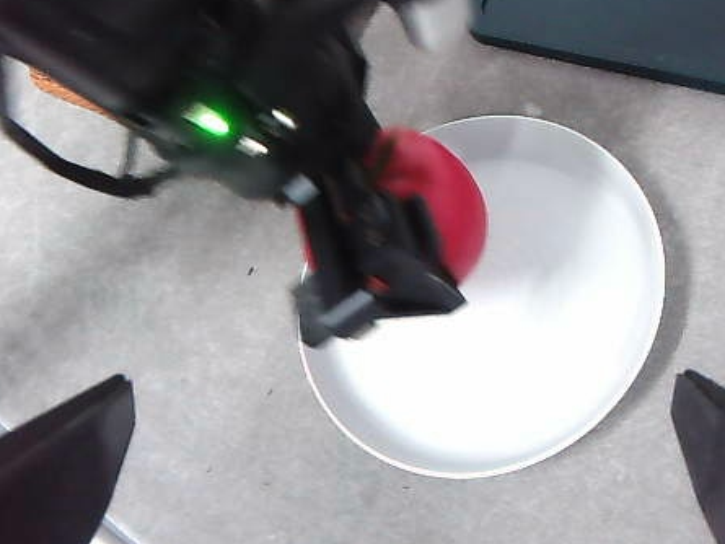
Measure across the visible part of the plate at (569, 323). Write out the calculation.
True size ~ 18.0 cm
Edge pixels: (404, 469), (598, 145)
Apparent size = sqrt((598 - 404)**2 + (469 - 145)**2) = 378 px
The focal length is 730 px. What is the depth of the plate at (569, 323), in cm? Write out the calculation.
Distance from the camera = focal length * true size / apparent size = 730 * 18.0 / 378 = 34.8 cm
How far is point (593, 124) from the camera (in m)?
0.388
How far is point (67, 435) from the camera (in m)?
0.102
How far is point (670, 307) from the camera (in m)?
0.331
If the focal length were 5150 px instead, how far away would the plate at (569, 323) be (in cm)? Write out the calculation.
Distance from the camera = focal length * true size / apparent size = 5150 * 18.0 / 378 = 245.2 cm
